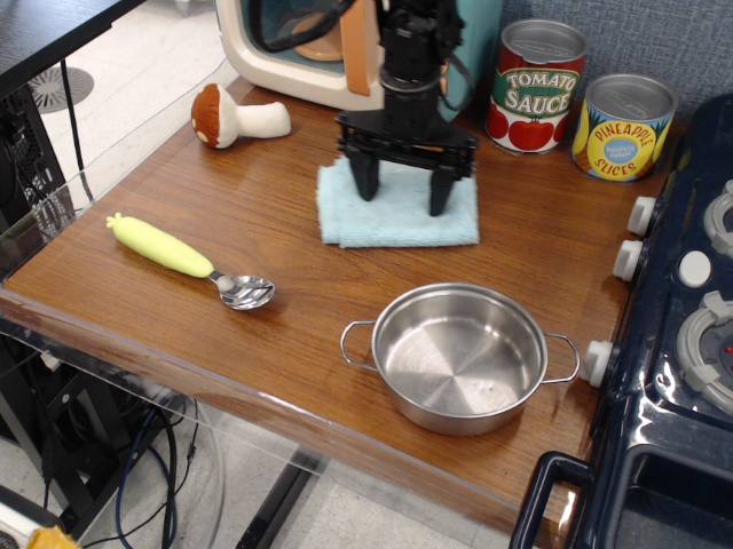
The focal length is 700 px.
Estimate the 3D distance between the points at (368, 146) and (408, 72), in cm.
7.6
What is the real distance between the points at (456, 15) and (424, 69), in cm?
3.8
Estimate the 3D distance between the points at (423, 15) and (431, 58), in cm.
2.7
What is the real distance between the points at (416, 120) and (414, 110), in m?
0.008
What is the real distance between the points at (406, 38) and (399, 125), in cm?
6.4
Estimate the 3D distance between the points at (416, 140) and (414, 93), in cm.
4.1
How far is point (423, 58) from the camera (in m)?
0.434
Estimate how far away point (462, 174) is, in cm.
49.6
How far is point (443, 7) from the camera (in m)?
0.408
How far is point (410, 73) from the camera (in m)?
0.444
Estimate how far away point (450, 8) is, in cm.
42.0
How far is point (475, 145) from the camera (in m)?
0.477
